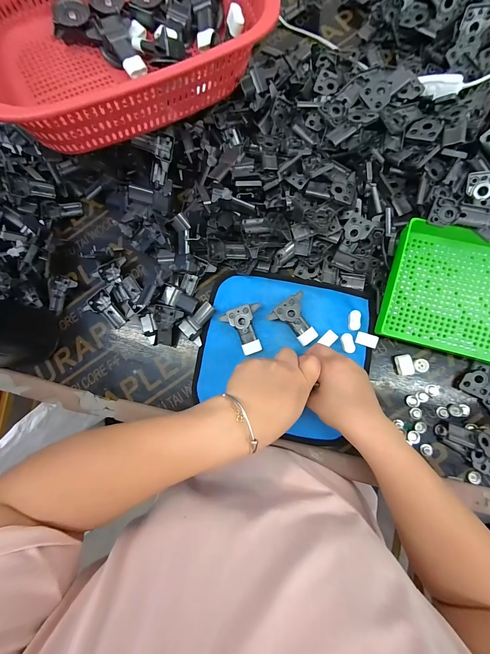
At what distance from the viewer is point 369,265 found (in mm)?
359

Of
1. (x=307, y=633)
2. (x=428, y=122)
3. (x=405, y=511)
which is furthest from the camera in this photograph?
(x=428, y=122)

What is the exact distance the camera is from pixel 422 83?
0.327m

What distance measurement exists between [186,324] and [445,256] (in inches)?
13.85

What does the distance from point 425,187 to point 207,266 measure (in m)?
0.291

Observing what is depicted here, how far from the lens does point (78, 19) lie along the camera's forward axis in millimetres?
332

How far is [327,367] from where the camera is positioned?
303 millimetres

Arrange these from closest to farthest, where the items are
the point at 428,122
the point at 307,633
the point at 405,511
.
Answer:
1. the point at 307,633
2. the point at 405,511
3. the point at 428,122

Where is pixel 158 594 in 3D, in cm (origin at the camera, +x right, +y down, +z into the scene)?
(-5.5, 17.0, 17.1)

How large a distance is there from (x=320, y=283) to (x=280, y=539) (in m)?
0.286

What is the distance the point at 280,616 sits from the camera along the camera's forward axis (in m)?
0.167

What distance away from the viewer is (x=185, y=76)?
0.954ft

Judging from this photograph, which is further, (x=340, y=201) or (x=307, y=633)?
(x=340, y=201)

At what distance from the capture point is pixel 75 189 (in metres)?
0.433

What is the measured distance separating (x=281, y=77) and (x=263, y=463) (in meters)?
0.516

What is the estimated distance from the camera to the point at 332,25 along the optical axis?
0.433 meters

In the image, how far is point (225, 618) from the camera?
16.4cm

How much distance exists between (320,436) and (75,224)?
0.495 meters

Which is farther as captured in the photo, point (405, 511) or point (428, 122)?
point (428, 122)

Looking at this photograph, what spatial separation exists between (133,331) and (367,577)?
1.238ft

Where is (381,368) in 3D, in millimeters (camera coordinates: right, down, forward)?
(182, 55, 358)

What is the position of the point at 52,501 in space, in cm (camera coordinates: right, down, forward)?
(-14.6, 13.2, 20.3)

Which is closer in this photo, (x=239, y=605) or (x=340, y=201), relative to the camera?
(x=239, y=605)
